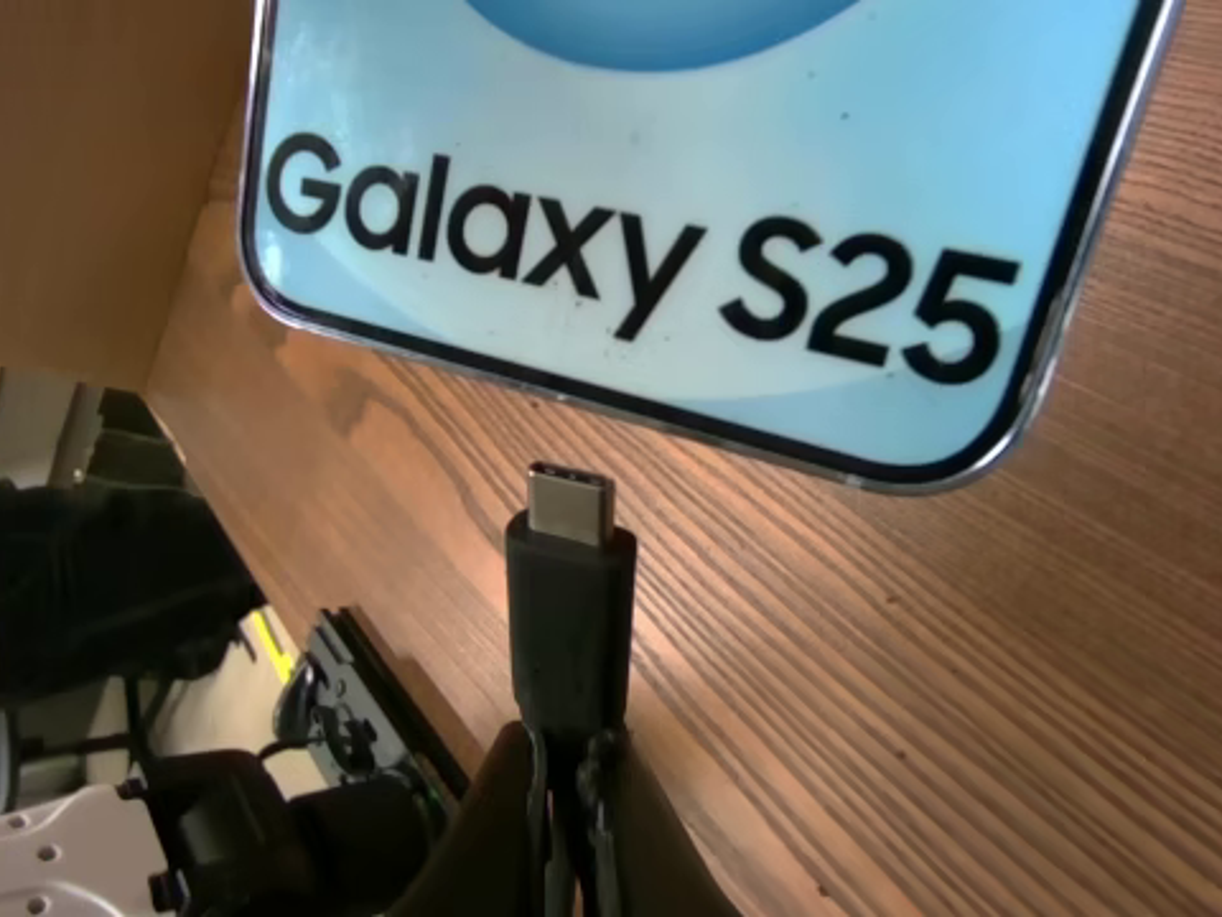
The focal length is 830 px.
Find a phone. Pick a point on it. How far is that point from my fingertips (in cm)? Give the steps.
Where the fingertips would meet: at (565, 759), depth ≈ 9.5 cm
Phone: at (714, 215), depth ≈ 6.0 cm
Forward = object depth − fingertip depth = 6.0 − 9.5 = -3.5 cm
Right of the fingertips ≈ 1.1 cm
Down from the fingertips ≈ -5.2 cm
Distance = √(forward² + right² + down²) = √((-3.5)² + 1.1² + (-5.2)²) = 6.4 cm
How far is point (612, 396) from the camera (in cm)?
6.6
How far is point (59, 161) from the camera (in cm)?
62.4
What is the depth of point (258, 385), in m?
0.614
